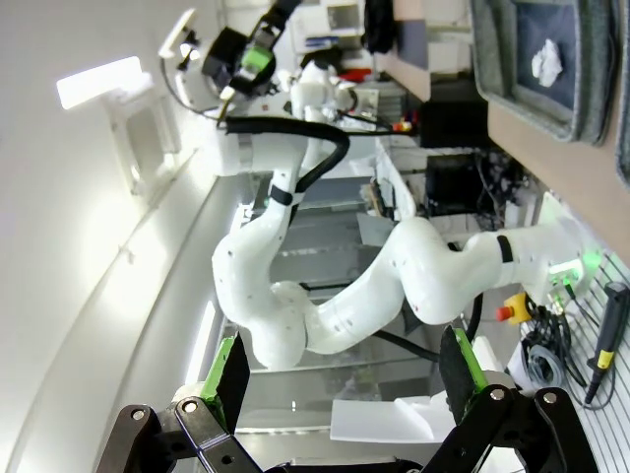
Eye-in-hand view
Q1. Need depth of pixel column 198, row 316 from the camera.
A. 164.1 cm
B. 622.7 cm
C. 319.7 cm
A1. C. 319.7 cm

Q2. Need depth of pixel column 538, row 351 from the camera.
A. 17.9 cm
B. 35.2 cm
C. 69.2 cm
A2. C. 69.2 cm

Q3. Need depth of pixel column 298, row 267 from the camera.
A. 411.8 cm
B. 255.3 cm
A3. A. 411.8 cm

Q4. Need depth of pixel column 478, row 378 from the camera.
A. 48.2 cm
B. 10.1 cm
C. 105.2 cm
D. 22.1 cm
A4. B. 10.1 cm

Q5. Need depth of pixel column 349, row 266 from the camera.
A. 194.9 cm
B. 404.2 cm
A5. B. 404.2 cm

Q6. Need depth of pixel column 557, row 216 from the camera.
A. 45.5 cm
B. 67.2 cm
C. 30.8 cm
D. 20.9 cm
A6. B. 67.2 cm

